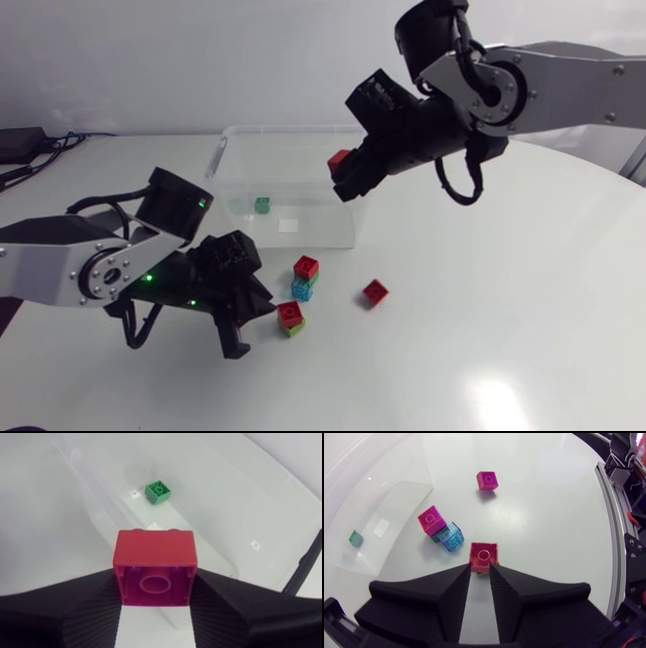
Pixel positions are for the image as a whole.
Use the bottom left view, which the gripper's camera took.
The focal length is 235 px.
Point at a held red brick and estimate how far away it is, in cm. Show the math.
Pixel: (154, 566)
Edge pixels: (113, 567), (196, 567)
Apparent span = 196 - 113 = 83 px
Physical span ≈ 3.4 cm
Distance = focal length · physical span / apparent span = 235 · 3.4 / 83 = 9.6 cm
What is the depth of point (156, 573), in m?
0.096
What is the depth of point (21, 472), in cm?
40.7
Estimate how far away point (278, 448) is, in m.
0.541
